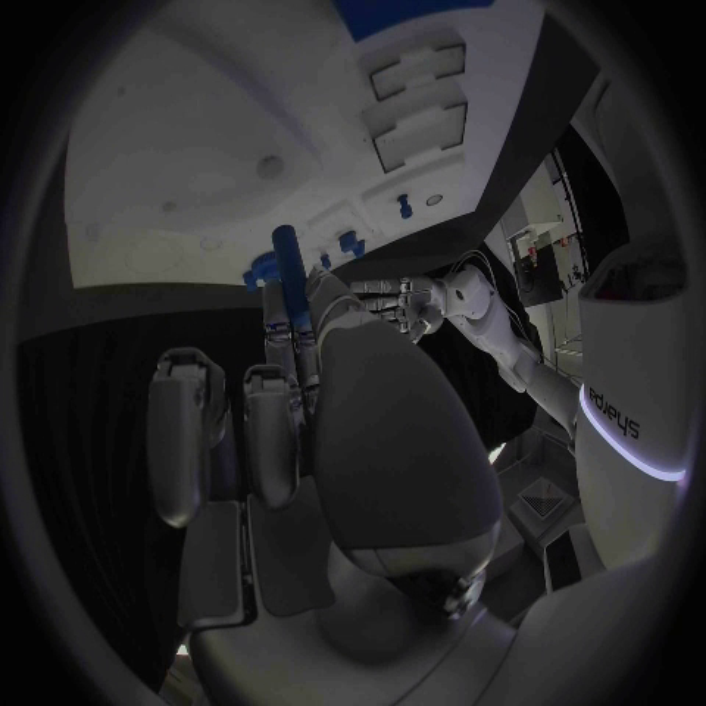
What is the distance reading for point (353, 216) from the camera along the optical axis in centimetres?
20.9

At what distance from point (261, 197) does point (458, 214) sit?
0.947 feet

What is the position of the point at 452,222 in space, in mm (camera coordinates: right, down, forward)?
(186, -186, 299)

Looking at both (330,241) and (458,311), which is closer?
(330,241)

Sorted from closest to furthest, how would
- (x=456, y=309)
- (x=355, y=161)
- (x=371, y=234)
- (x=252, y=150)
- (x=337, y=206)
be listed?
(x=252, y=150), (x=355, y=161), (x=337, y=206), (x=371, y=234), (x=456, y=309)

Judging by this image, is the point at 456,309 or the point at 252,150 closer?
the point at 252,150

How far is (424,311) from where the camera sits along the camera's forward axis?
37.2 centimetres

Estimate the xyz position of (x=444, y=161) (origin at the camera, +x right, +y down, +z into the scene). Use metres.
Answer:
(0.091, -0.144, 0.141)

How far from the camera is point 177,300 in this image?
0.770 feet

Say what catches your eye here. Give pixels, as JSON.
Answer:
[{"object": "small blue peg", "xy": [289, 265]}]

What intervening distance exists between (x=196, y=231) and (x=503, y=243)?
1806 mm

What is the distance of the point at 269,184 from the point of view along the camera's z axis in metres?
0.115

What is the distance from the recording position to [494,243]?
3.882ft

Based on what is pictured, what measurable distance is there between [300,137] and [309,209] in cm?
8.3

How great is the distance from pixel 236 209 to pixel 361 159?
4.08 inches

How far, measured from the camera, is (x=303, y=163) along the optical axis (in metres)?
0.110

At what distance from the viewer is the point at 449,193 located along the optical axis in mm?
191

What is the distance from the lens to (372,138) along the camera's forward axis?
0.096 meters
